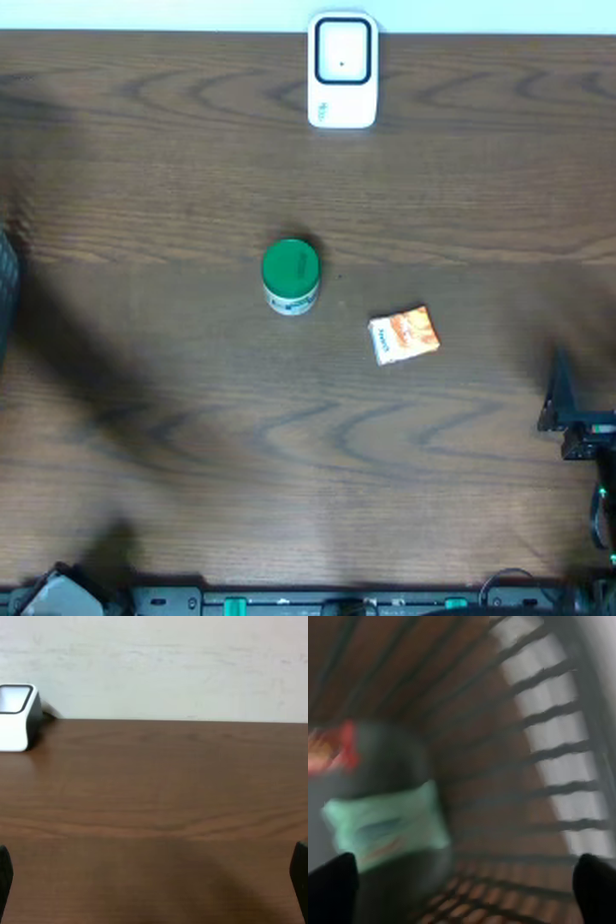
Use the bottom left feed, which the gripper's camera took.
To line the gripper up with the scanner near (7, 718), it needs to move 23.4 centimeters to the left.
